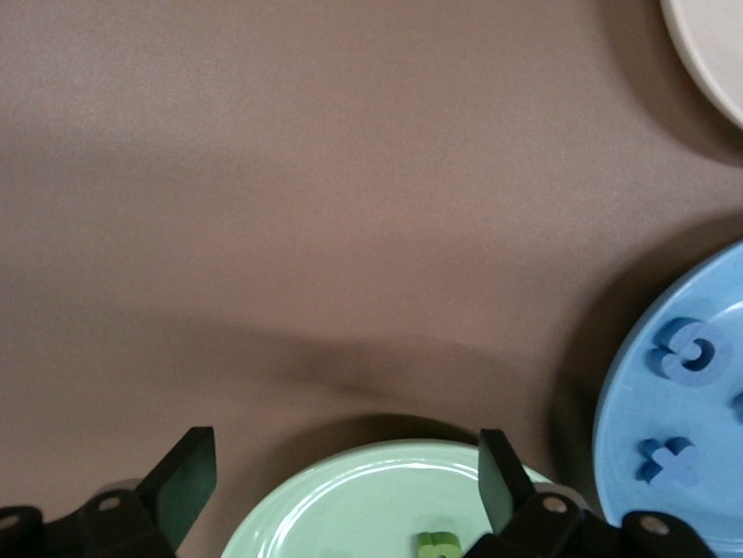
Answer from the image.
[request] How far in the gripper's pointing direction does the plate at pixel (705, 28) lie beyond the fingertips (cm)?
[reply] 2.5 centimeters in the pointing direction.
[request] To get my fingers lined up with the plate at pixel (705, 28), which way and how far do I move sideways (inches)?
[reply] Should be 5.5 inches to the right.
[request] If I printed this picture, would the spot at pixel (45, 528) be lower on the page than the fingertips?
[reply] Yes.
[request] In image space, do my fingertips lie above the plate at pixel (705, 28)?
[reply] No.
